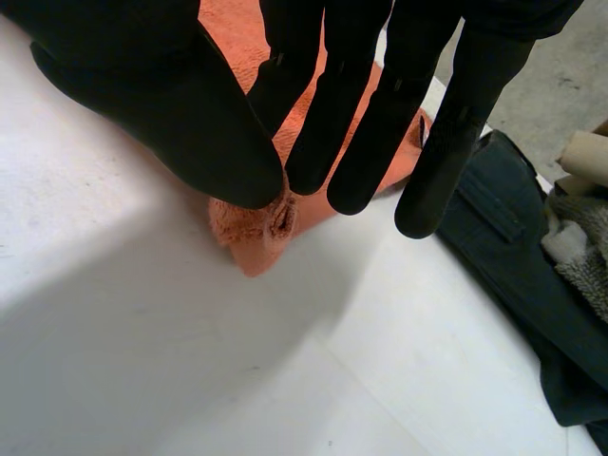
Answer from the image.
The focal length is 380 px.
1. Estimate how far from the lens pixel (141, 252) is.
142 millimetres
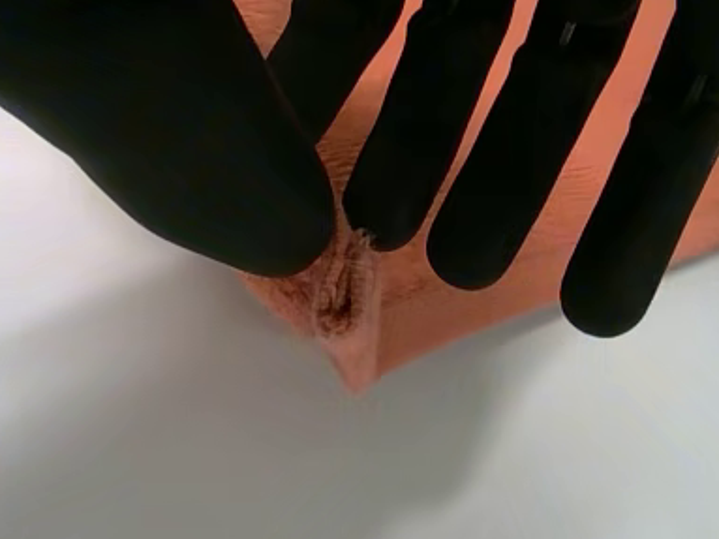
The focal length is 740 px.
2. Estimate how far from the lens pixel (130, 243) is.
180 millimetres
